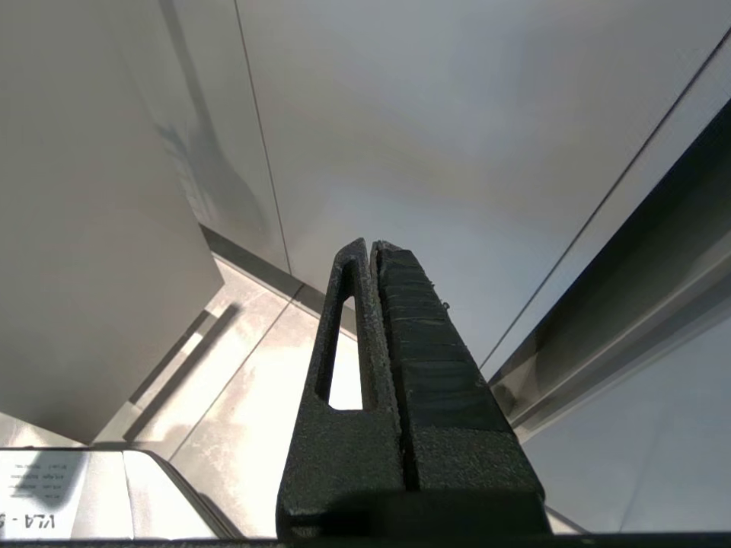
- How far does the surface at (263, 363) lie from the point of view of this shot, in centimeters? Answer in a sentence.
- The surface at (263, 363) is at a depth of 82.7 centimetres.
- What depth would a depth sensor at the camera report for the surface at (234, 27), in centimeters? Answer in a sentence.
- In this image, the depth of the surface at (234, 27) is roughly 41.0 centimetres.
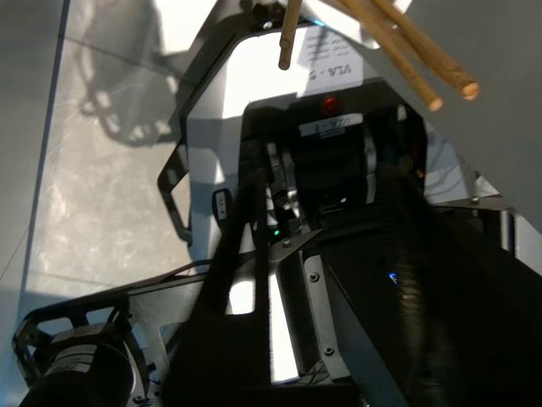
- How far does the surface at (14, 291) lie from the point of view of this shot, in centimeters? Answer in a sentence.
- The surface at (14, 291) is at a depth of 97.0 centimetres.
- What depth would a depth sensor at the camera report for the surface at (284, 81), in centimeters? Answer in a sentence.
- In this image, the depth of the surface at (284, 81) is roughly 59.6 centimetres.
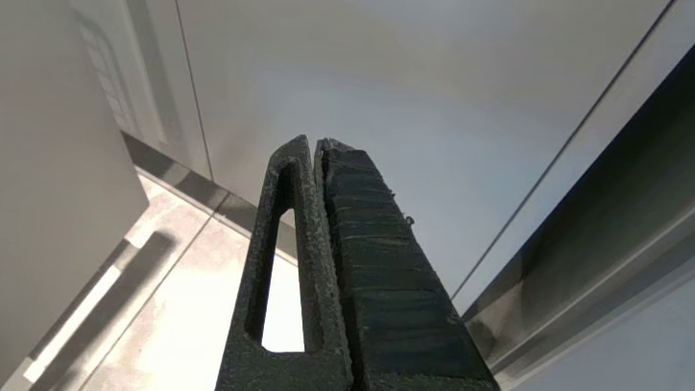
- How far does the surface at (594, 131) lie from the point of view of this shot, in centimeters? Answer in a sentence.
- The surface at (594, 131) is at a depth of 40.5 centimetres.
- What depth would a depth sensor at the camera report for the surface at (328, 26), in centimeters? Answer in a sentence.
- In this image, the depth of the surface at (328, 26) is roughly 44.0 centimetres.
